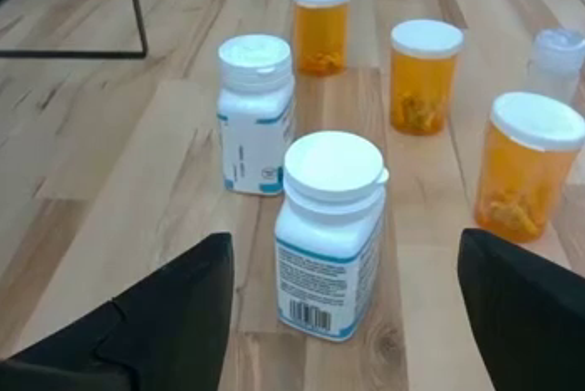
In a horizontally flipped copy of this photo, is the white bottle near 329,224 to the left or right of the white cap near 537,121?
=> Right.
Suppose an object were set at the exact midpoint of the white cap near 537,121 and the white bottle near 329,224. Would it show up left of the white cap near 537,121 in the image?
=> Yes.
